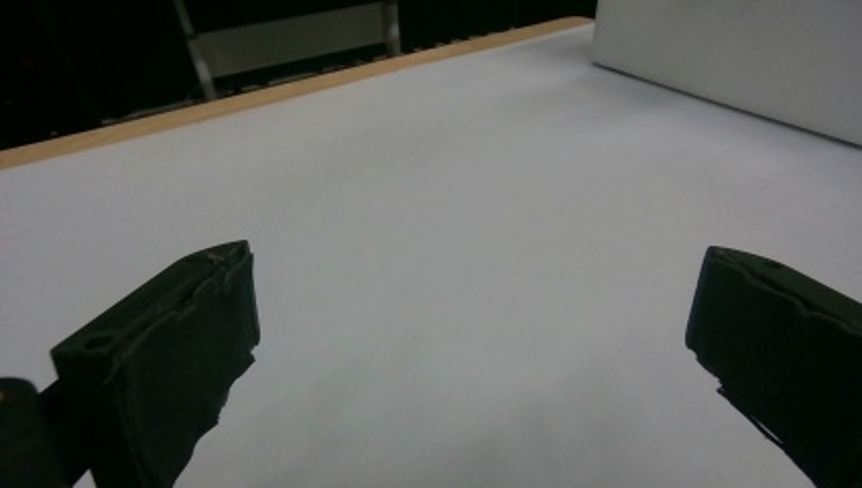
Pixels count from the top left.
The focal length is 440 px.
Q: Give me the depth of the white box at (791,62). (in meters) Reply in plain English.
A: About 0.327 meters from the camera.
